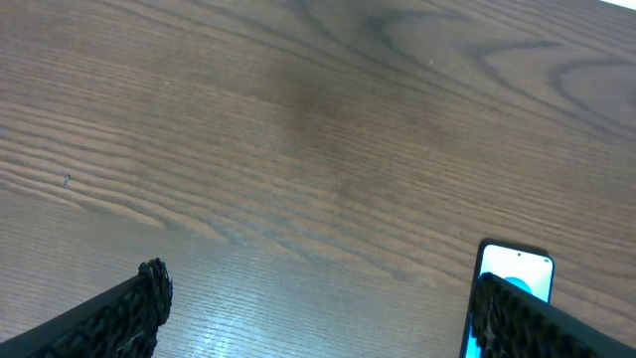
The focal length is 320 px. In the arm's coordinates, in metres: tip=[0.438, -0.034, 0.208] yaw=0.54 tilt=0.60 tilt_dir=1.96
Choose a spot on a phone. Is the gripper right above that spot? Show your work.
Phone: at (520, 263)
Spot straight below the gripper: (296, 245)
Offset right in the picture ~ 0.221 m
Offset up in the picture ~ -0.016 m
Picture right, in the arm's axes = (cos(yaw), sin(yaw)) = (cos(0.54), sin(0.54)) = (0.858, 0.514)
Picture up, in the arm's axes = (-sin(yaw), cos(yaw)) = (-0.514, 0.858)
Move = offset right * picture right + offset up * picture up = 0.221 * (0.858, 0.514) + (-0.016) * (-0.514, 0.858) = (0.198, 0.100) m
Target = tip + move = (0.438, -0.034) + (0.198, 0.100) = (0.636, 0.066) m
Length of the move = sqrt(0.198**2 + 0.100**2) = 0.222 m
Lined up (within 0.02 m)? 0.222 >= 0.02, so no
